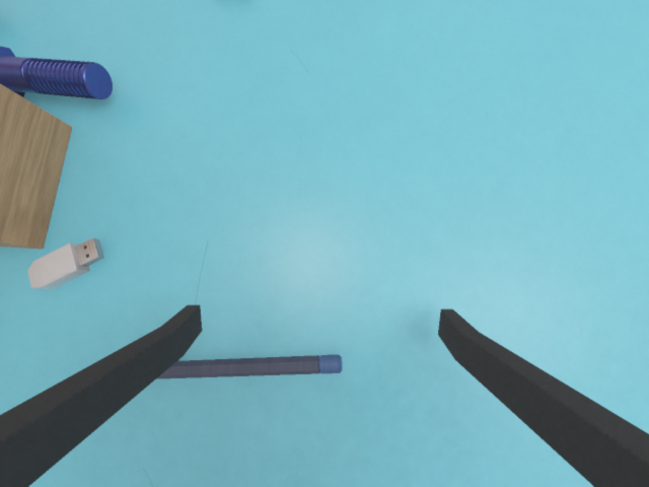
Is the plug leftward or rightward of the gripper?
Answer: left
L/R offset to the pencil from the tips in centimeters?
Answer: 3.1 cm left
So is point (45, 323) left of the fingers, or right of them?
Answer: left
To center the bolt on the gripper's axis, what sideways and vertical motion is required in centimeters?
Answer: 15.2 cm left, 11.2 cm up
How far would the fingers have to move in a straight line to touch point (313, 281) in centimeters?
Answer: 3.1 cm
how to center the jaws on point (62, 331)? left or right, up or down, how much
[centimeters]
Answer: 14.3 cm left, 2.6 cm down
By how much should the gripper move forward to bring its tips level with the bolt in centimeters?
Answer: 7.8 cm
